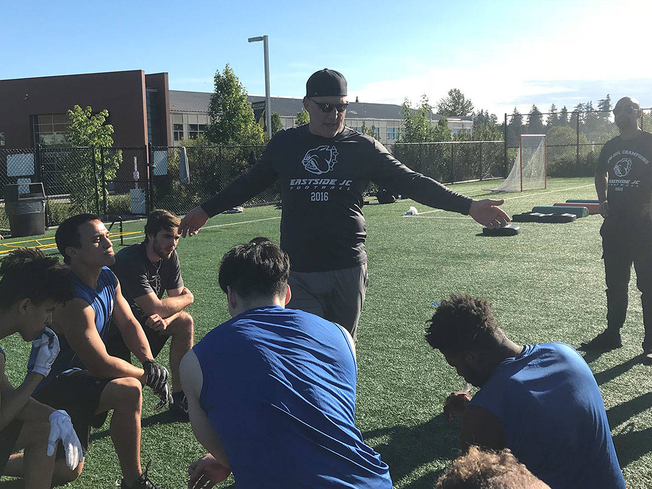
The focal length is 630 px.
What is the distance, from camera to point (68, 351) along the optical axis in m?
3.54

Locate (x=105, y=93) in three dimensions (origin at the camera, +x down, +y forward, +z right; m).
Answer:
(-9.18, 38.41, -13.36)

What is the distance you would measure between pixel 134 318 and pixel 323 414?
2364 mm

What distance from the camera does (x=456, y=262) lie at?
32.5 ft

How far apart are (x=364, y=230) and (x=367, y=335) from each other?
2.42 meters

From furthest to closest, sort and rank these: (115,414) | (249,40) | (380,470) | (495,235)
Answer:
(249,40), (495,235), (115,414), (380,470)

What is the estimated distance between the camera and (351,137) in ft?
12.6

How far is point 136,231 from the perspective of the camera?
49.8 ft

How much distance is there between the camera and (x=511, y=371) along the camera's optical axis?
2.21 meters

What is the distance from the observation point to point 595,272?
878 centimetres

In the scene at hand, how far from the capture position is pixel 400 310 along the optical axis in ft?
23.3

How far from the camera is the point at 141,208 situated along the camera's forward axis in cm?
1817

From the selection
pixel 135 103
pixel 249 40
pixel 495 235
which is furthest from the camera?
pixel 135 103

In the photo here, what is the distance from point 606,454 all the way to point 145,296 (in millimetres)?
3202

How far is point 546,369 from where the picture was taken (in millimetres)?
2206

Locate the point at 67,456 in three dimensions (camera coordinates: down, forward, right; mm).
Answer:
(942, 2823, -1152)

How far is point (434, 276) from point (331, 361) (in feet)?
22.7

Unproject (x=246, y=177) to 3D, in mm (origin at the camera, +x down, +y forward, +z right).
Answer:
(-428, 4049, -509)

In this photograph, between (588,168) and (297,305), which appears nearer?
(297,305)

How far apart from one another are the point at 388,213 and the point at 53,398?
14.9m

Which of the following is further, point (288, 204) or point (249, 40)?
point (249, 40)

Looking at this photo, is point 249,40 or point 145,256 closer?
point 145,256

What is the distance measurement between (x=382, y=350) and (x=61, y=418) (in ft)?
10.9
